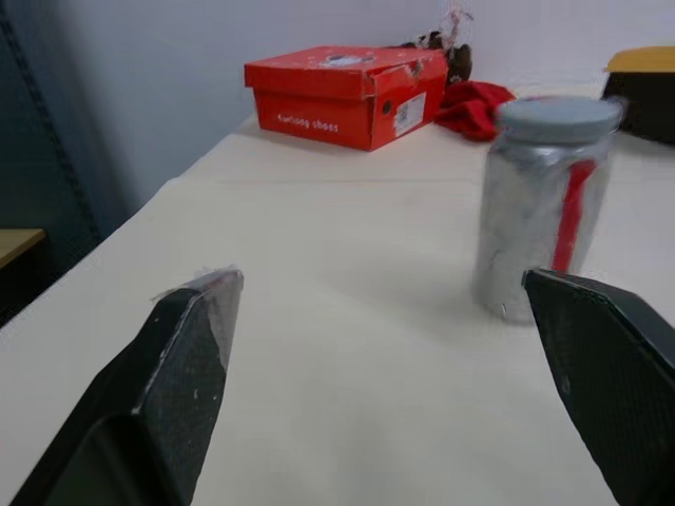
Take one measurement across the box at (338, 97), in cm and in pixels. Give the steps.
Real span ≈ 25.1 cm
Endpoints: (254, 95), (439, 101)
Span in pixels = √((439 - 254)² + (101 - 95)²) = 185 px
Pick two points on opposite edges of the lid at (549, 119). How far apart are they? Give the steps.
Real span ≈ 5.3 cm
Endpoints: (499, 119), (620, 119)
Span in pixels = 620 - 499 = 121 px
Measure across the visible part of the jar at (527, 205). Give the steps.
Real span ≈ 5.9 cm
Endpoints: (482, 196), (597, 219)
Span in pixels = √((597 - 482)² + (219 - 196)²) = 117 px
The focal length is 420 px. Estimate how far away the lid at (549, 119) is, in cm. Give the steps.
Depth = focal length · real span / span in pixels = 420 · 5.3 / 121 = 18.4 cm
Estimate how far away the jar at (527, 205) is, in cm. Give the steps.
Depth = focal length · real span / span in pixels = 420 · 5.9 / 117 = 21.2 cm
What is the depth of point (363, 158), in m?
0.474
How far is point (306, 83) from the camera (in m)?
0.500
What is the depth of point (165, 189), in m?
0.443
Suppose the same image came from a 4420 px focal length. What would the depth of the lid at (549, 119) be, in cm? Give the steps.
Depth = focal length · real span / span in pixels = 4420 · 5.3 / 121 = 193.6 cm
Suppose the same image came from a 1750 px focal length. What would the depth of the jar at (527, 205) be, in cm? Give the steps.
Depth = focal length · real span / span in pixels = 1750 · 5.9 / 117 = 88.2 cm
